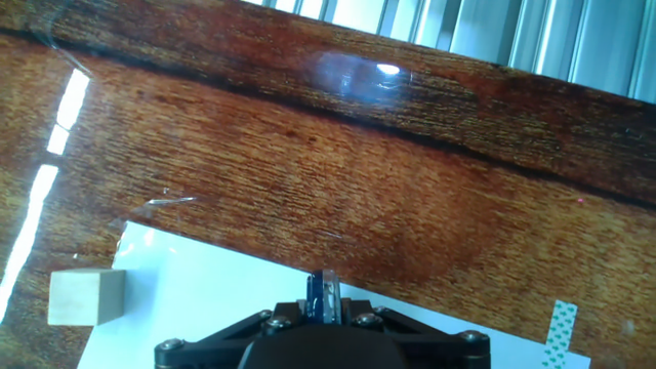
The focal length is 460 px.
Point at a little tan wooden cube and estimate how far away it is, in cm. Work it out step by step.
Position in the image: (87, 290)
Edges: (86, 269), (86, 325)
Span in pixels = 325 − 269 = 56 px
Physical span ≈ 3.1 cm
Depth = focal length × physical span ÷ span in pixels = 460 × 3.1 ÷ 56 = 25.5 cm
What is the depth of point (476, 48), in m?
0.301
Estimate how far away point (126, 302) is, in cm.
29.2
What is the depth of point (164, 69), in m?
0.309
